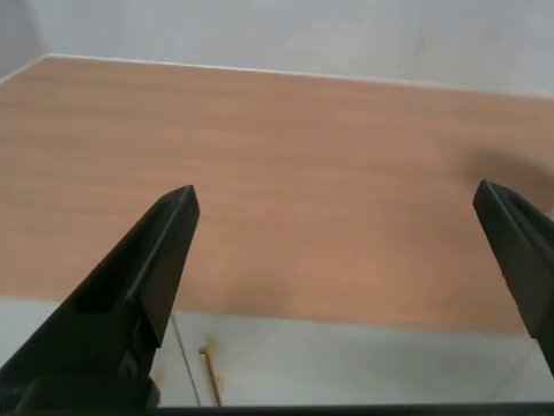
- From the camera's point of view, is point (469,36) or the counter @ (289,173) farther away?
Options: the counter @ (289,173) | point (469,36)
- point (469,36)
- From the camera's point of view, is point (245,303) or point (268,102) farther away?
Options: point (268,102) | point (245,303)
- point (268,102)
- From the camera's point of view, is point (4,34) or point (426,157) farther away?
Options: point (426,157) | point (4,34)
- point (4,34)
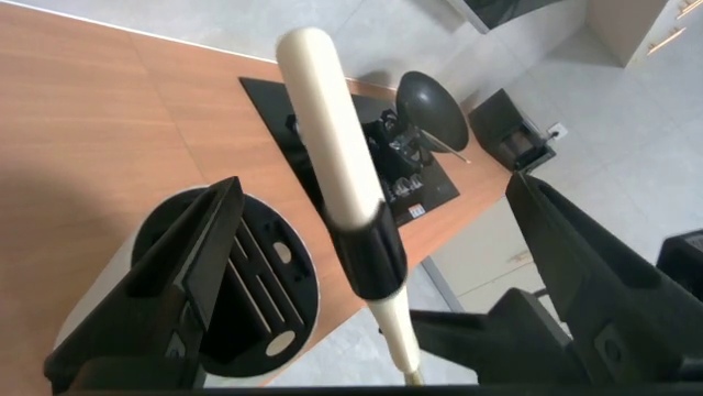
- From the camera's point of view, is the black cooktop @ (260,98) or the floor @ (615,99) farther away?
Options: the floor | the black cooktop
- the floor
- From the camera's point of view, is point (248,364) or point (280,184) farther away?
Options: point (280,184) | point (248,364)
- point (280,184)
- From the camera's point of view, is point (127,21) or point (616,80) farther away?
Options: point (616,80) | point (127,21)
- point (616,80)
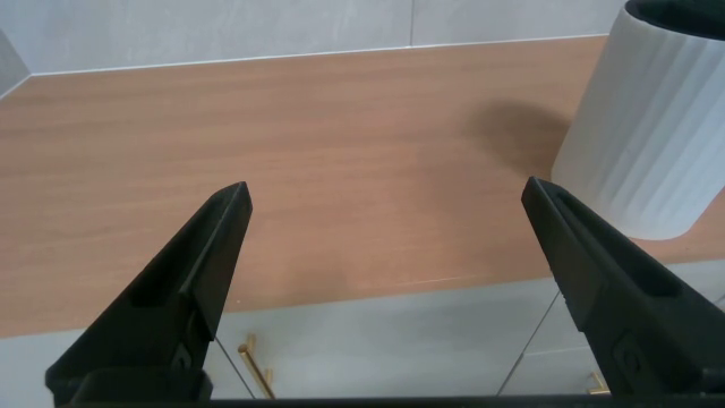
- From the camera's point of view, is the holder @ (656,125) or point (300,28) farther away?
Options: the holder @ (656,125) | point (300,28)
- point (300,28)
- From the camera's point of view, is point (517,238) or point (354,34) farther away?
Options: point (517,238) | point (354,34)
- point (354,34)
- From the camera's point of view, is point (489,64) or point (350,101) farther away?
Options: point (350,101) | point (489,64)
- point (489,64)
